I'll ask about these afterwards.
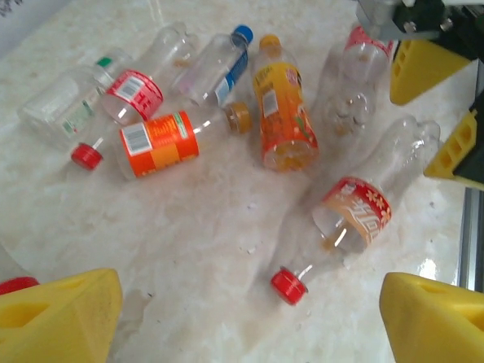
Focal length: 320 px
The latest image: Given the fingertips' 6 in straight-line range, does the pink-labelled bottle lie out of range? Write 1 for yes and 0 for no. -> 1
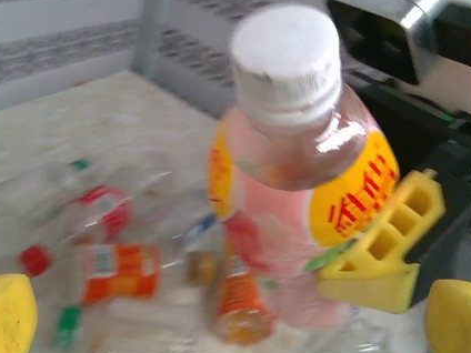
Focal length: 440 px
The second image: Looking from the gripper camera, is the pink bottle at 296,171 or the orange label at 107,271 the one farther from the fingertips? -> orange label
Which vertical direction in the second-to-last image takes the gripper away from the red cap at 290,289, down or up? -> up
